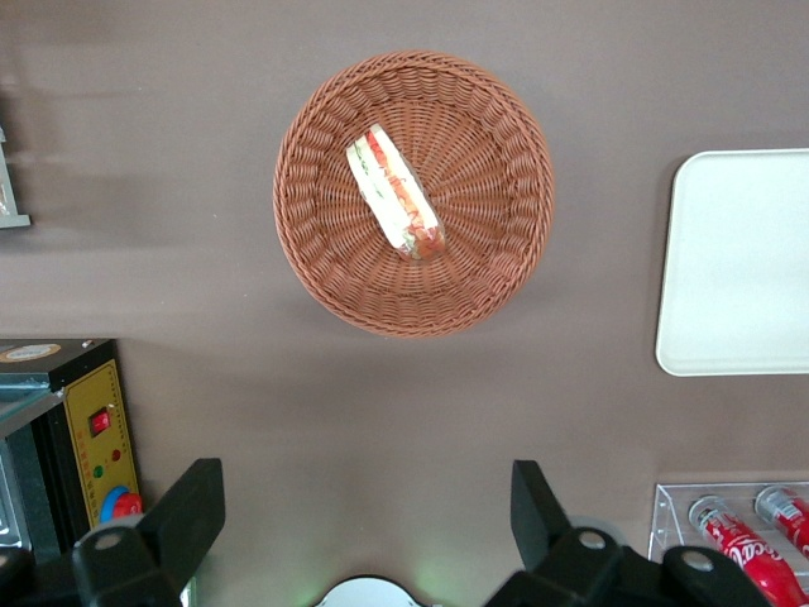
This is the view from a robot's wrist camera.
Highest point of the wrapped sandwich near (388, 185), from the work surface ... 0.128 meters
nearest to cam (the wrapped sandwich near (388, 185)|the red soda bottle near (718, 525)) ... the wrapped sandwich
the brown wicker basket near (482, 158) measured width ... 0.288 meters
